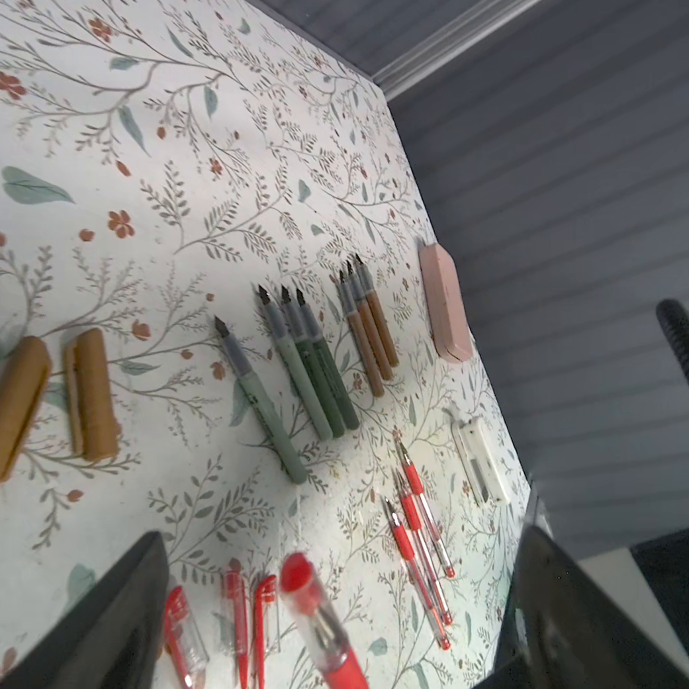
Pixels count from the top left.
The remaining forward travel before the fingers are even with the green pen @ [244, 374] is 18 centimetres.
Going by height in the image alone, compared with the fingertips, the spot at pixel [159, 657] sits lower.
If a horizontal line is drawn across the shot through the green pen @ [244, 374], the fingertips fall below it.
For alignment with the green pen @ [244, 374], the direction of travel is left.
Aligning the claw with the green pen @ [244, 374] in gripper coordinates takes 6 centimetres left and 8 centimetres down.
